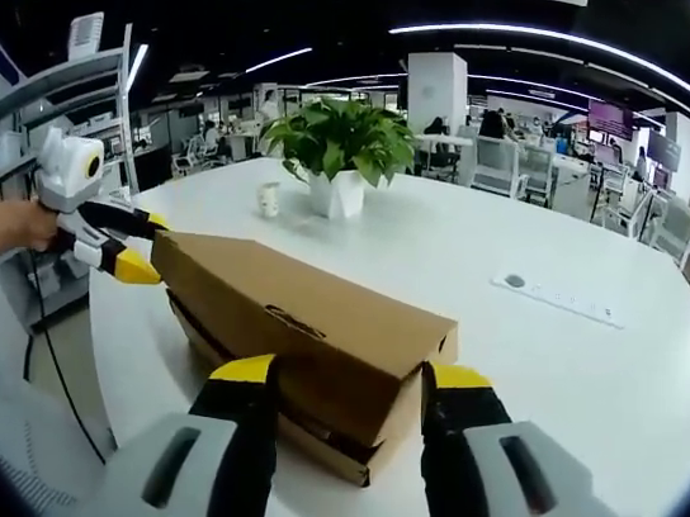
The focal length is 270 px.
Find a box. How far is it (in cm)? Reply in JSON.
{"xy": [353, 345], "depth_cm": 10.8}
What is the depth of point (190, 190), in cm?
104.3
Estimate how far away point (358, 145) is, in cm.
59.5
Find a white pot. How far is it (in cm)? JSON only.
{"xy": [339, 197], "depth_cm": 65.4}
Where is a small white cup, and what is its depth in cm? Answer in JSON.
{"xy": [268, 190], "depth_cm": 68.2}
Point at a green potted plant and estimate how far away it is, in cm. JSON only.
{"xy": [346, 143], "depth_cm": 58.3}
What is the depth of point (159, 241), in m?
0.200
